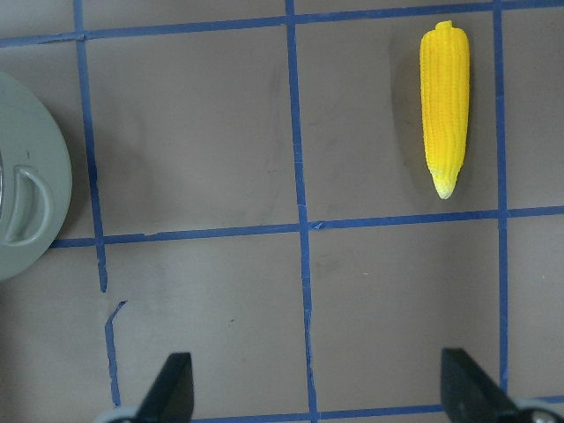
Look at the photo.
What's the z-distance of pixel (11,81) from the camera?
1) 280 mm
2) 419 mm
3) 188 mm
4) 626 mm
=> 2
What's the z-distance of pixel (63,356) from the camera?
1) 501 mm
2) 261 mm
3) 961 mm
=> 1
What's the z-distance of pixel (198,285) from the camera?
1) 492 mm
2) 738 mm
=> 1
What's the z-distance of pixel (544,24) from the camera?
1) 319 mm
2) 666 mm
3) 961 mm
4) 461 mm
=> 4
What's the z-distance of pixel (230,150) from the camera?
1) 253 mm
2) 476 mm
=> 2
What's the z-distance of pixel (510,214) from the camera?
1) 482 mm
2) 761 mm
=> 1
